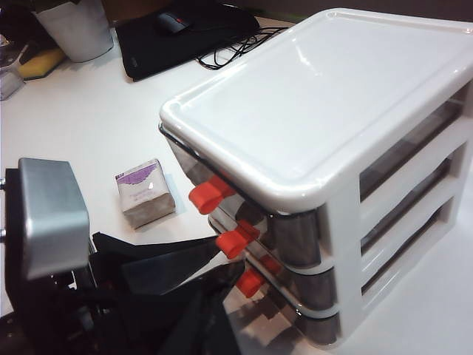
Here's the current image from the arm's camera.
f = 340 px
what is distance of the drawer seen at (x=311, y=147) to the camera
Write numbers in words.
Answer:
Fifteen centimetres
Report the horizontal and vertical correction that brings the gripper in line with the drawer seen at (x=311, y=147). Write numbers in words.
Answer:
Right: four centimetres / up: one centimetre
